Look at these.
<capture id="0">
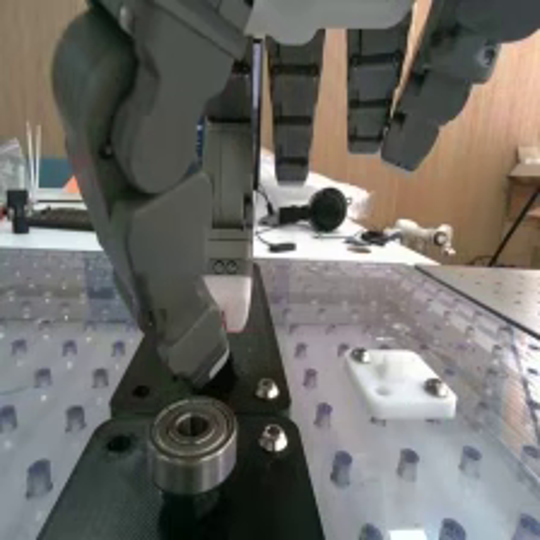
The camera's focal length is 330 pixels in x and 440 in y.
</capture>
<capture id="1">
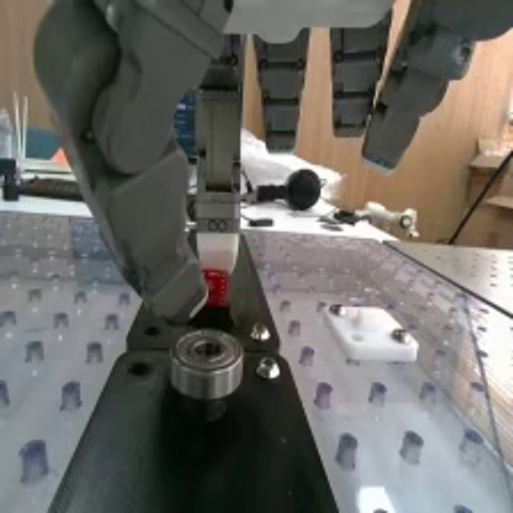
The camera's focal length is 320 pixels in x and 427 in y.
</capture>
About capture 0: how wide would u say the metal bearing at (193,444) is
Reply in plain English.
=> The metal bearing at (193,444): about 0.8in.
